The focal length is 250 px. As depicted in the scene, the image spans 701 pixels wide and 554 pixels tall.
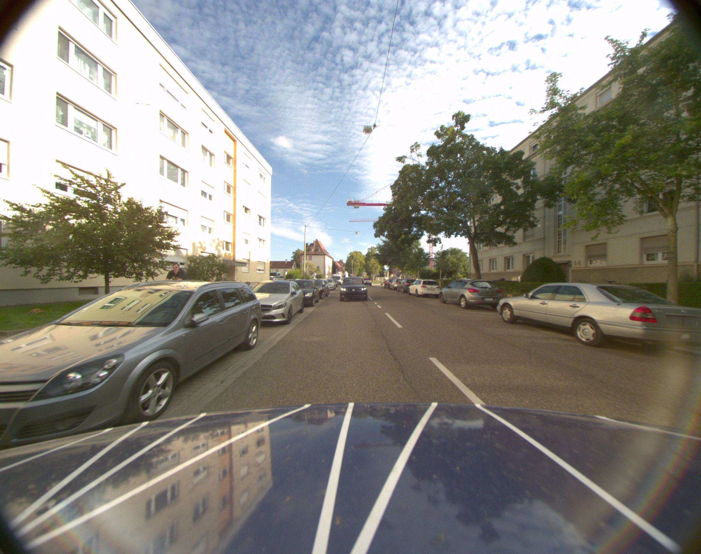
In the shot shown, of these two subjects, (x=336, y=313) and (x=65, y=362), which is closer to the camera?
(x=65, y=362)

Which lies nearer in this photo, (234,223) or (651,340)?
(651,340)

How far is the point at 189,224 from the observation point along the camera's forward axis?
17598 mm

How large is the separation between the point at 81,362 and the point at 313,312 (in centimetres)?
984

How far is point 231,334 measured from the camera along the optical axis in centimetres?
437

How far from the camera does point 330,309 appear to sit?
42.5ft

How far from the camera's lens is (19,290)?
9.03m

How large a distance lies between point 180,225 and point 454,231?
60.4 feet

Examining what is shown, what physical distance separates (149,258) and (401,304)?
1277 centimetres

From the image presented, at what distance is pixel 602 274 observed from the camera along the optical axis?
17957mm

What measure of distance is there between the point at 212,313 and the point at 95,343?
1.41 m

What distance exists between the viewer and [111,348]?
2695 mm

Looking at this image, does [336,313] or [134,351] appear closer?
[134,351]

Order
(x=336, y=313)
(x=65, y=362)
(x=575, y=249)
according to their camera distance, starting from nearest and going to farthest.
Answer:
(x=65, y=362)
(x=336, y=313)
(x=575, y=249)

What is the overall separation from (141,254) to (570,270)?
28.1 meters

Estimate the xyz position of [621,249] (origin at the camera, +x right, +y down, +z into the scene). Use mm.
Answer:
(18265, -2060, 16660)

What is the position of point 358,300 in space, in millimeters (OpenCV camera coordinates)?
(513, 1596, 19017)

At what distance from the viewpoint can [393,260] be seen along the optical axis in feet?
157

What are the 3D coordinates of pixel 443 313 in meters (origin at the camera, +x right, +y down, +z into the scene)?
(4.43, 1.62, 11.85)

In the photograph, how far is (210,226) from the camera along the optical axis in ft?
66.2

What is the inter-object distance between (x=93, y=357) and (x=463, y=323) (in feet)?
31.6

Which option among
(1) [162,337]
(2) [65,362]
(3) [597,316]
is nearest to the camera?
(2) [65,362]

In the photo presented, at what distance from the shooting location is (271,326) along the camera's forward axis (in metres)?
8.21
